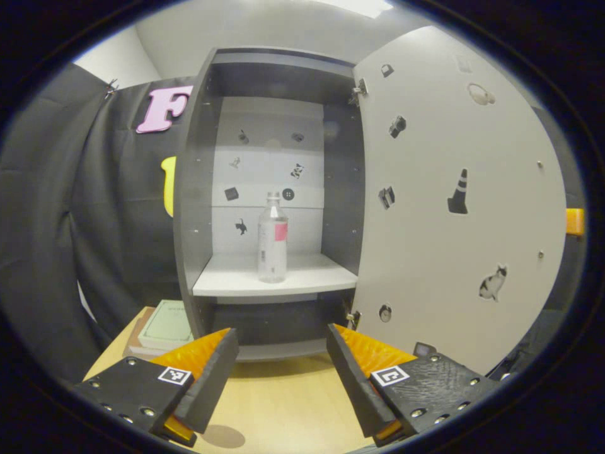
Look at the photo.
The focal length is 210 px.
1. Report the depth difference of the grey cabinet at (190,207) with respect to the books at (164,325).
-3.9 in
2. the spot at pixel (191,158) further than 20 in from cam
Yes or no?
No
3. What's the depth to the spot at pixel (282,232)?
15.9 in
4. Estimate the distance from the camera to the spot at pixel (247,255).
24.1 in
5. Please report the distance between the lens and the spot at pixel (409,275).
11.4 in
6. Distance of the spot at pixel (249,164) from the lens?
24.0 in
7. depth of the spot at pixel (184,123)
10.6 in
